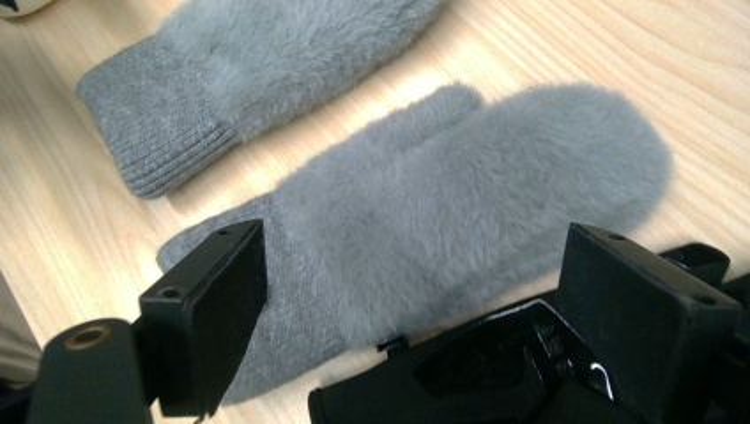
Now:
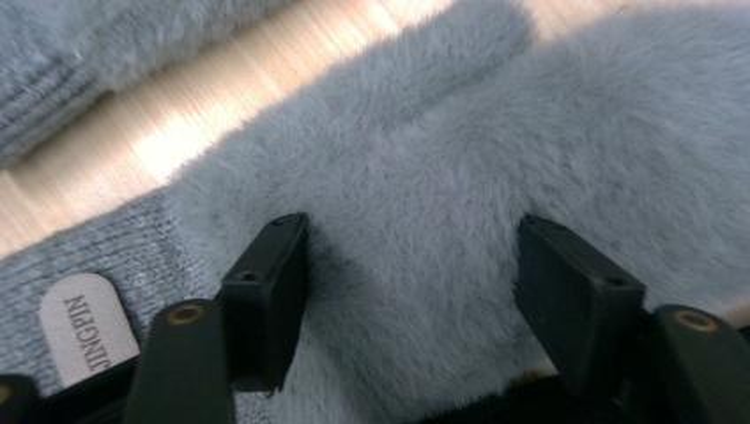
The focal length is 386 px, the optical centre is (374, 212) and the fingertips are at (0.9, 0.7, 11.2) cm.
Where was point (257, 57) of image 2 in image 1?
[322, 123]
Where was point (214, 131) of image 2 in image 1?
[298, 162]
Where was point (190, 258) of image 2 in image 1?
[288, 226]
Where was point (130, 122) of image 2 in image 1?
[243, 163]
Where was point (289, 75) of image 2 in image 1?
[341, 132]
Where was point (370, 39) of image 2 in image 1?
[390, 110]
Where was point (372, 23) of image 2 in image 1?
[391, 102]
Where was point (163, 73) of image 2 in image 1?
[266, 134]
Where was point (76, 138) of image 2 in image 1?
[210, 174]
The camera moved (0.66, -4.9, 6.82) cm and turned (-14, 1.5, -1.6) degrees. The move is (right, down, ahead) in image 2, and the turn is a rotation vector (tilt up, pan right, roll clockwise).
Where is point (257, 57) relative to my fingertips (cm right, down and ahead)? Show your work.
Same point in image 1: (322, 123)
Lens distortion: small
Corrected for the turn = (322, 123) rotated by (14, -1.5, 1.6) degrees = (310, 13)
Shift in x = 310 − 257 = 53 px
Pixels from centre = 310 − 374 = -64 px
Depth = (focal length × move right − pixels from centre × move ahead) / shift = (386 × 0.66 − (-64) × 6.82) / 53 = (254.76 − (-436.48)) / 53 = 691.24 / 53 = 13.0 cm
Right of the camera = (x − centre x) × depth / focal length = (257 − 374) × 13.0 / 386 = -3.9 cm
Down from the camera = (y − centre y) × depth / focal length = (57 − 212) × 13.0 / 386 = -5.2 cm
Offset = (right, down, depth) − fingertips = (-3.9, -5.2, 13.0) − (0.9, 0.7, 11.2) = (-4.8, -5.9, 1.8) cm
Would the fingertips close on that exact spot? no
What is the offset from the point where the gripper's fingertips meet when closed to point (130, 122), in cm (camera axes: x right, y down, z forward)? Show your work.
Same point in image 1: (243, 163)
Lens distortion: small
Corrected for the turn = (243, 163) rotated by (14, -1.5, 1.6) degrees = (225, 57)
Shift in x = 225 − 130 = 95 px
Pixels from centre = 225 − 374 = -149 px
Depth = (focal length × move right − pixels from centre × move ahead) / shift = (386 × 0.66 − (-149) × 6.82) / 95 = (254.76 − (-1016.18)) / 95 = 1270.94 / 95 = 13.4 cm
Right of the camera = (x − centre x) × depth / focal length = (130 − 374) × 13.4 / 386 = -8.5 cm
Down from the camera = (y − centre y) × depth / focal length = (122 − 212) × 13.4 / 386 = -3.1 cm
Offset = (right, down, depth) − fingertips = (-8.5, -3.1, 13.4) − (0.9, 0.7, 11.2) = (-9.4, -3.8, 2.2) cm
Would the fingertips close on that exact spot? no
